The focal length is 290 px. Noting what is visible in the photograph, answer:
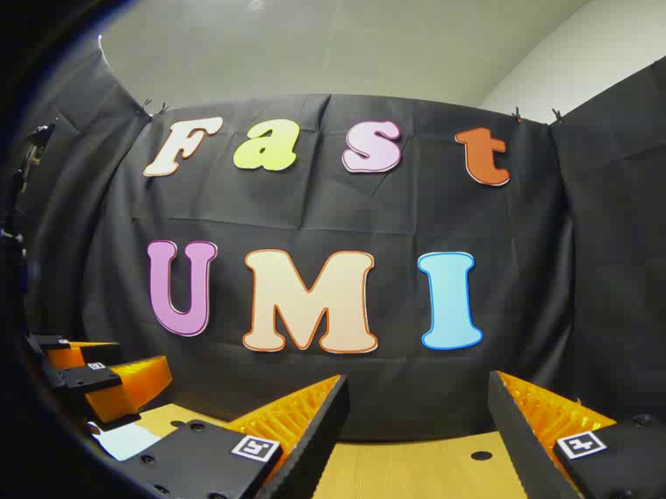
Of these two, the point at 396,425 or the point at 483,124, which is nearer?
the point at 396,425

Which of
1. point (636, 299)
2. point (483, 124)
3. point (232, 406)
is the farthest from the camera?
point (483, 124)

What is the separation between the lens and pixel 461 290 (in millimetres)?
630

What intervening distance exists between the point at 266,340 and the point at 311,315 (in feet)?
0.453

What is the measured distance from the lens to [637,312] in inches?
14.49

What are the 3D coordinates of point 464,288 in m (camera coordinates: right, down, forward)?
(0.319, 0.110, 0.631)

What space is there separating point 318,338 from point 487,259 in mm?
490

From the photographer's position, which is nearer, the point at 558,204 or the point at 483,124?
the point at 558,204

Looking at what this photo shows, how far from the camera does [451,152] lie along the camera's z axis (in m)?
0.737

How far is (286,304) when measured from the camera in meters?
0.668

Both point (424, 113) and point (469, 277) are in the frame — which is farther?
point (424, 113)

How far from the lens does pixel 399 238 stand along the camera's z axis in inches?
27.21

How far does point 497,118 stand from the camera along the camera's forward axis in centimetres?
76.5

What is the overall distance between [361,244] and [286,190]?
0.872 ft

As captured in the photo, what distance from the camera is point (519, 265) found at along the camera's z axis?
0.624 metres

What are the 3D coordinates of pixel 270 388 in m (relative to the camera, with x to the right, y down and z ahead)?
(-0.190, 0.396, 0.646)

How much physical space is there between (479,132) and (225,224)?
2.720 ft

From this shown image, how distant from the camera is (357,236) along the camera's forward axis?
70.0 centimetres

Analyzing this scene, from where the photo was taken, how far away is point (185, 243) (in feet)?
2.377

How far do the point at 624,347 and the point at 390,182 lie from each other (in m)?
0.836

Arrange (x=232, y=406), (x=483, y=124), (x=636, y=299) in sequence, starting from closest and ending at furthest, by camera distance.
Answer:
(x=636, y=299)
(x=232, y=406)
(x=483, y=124)

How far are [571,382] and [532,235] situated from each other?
55.1 cm

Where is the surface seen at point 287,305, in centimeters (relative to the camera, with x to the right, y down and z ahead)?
(-11.6, 15.0, 66.8)
